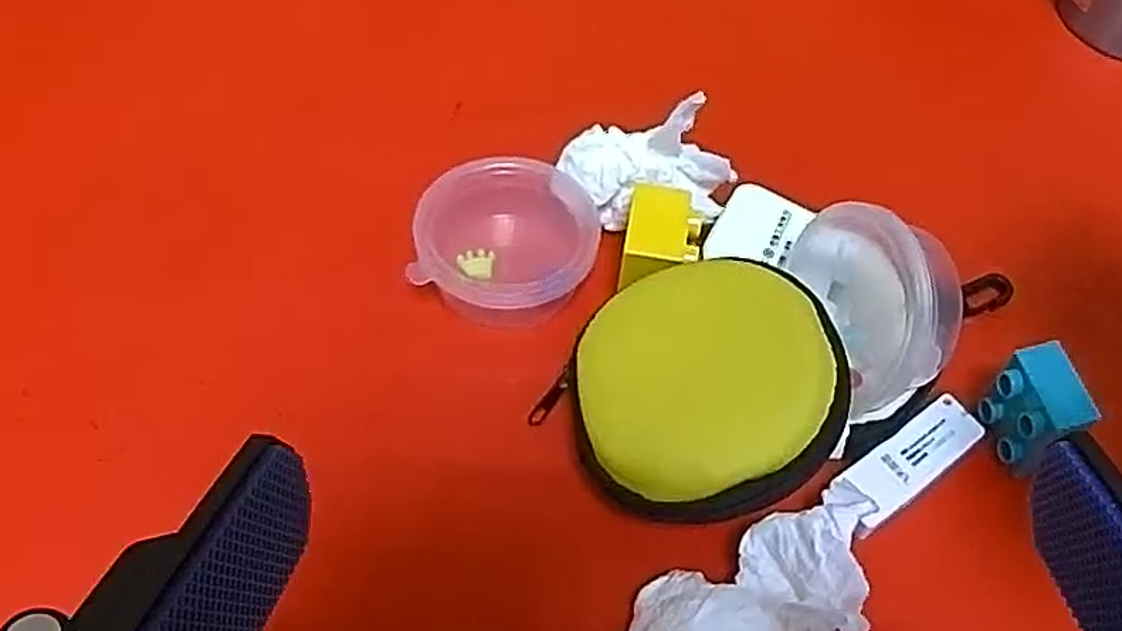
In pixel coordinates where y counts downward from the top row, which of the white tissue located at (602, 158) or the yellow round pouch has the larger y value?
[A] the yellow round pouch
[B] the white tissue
[A] the yellow round pouch
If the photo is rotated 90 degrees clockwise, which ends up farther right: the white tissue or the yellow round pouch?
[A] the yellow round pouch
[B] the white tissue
[B] the white tissue
